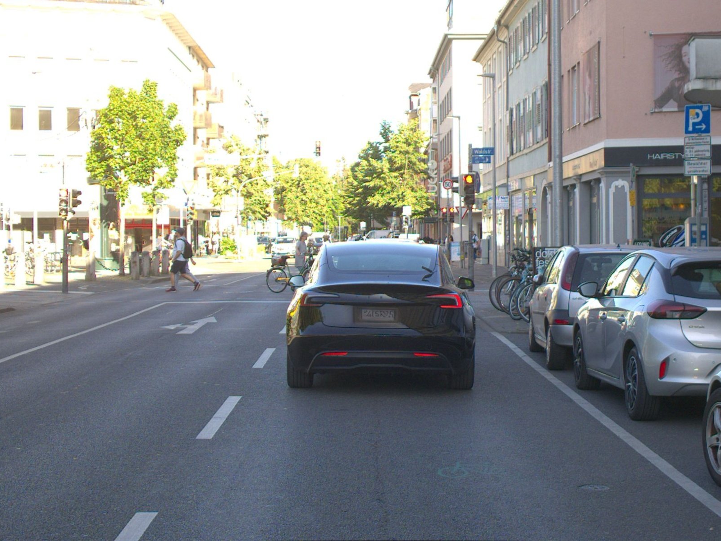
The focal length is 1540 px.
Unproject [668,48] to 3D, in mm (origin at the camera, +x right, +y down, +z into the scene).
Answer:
(8366, -6000, 41756)

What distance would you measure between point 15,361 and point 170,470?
9.30 metres

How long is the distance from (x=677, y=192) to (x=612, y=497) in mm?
39114

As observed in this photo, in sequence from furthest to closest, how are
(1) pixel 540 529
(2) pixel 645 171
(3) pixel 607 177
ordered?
(3) pixel 607 177
(2) pixel 645 171
(1) pixel 540 529

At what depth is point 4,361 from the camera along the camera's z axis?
18843mm

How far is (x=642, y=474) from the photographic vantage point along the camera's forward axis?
1004cm

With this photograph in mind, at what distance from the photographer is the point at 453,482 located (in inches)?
381

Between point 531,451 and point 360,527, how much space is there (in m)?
3.10

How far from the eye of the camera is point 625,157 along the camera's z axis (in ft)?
138

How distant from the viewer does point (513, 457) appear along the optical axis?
10.8 m

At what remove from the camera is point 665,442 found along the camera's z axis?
11639mm

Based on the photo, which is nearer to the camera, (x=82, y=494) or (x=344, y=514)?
(x=344, y=514)

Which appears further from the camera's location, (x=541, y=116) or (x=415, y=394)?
(x=541, y=116)

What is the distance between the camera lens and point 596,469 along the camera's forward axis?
408 inches

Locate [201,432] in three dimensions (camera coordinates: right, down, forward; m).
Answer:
(-1.23, 1.24, 11.94)

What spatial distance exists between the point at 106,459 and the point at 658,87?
3344 cm

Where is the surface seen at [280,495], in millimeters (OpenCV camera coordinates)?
(-471, 1323, 9151)

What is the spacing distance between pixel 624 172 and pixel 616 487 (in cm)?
3329

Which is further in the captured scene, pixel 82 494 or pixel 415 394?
pixel 415 394

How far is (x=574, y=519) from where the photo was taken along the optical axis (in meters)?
8.56

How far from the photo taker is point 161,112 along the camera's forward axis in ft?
196

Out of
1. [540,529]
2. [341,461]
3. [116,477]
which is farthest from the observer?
[341,461]

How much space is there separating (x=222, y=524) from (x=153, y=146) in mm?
51612
